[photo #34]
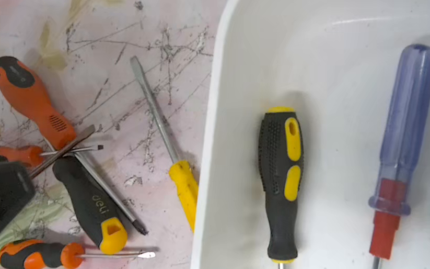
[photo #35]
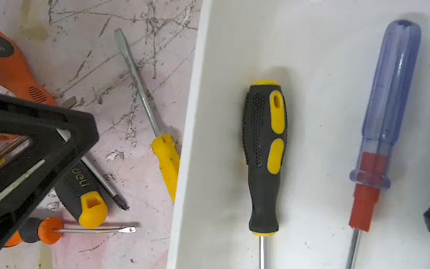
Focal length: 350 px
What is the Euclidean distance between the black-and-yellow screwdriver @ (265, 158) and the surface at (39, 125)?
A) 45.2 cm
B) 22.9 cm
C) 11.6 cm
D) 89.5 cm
C) 11.6 cm
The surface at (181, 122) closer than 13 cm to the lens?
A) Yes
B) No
B) No
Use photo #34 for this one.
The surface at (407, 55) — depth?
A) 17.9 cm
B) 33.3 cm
A) 17.9 cm
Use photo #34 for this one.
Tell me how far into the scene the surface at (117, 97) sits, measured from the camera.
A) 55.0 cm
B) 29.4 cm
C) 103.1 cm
B) 29.4 cm
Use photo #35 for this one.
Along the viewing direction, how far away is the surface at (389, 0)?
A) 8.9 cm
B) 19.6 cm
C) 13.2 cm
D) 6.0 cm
B) 19.6 cm
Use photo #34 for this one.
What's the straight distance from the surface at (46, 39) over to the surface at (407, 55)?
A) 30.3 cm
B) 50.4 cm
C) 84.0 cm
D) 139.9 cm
A) 30.3 cm
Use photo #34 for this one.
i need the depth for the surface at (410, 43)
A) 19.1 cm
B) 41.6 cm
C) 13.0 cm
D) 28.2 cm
A) 19.1 cm
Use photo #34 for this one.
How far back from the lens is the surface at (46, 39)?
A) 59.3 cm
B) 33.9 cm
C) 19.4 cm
B) 33.9 cm
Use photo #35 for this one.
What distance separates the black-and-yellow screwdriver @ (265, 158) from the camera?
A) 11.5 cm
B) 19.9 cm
B) 19.9 cm
